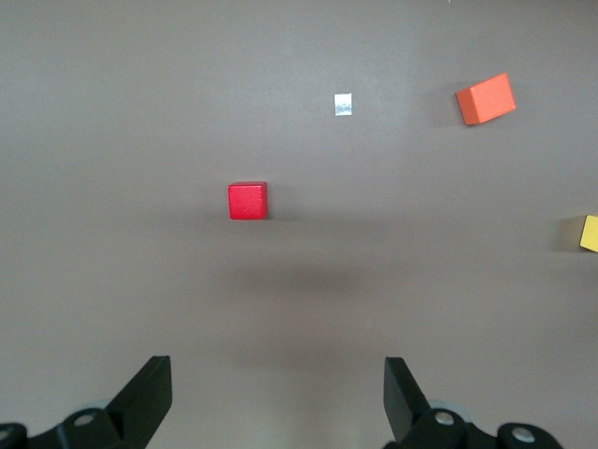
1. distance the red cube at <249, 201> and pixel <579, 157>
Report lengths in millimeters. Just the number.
490
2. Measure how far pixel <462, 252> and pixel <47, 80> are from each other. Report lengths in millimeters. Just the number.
671
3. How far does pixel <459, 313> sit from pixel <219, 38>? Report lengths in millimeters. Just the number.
557
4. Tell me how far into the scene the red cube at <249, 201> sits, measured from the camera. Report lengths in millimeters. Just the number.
508
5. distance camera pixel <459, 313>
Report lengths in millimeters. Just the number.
590
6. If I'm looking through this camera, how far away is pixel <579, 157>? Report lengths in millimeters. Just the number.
530
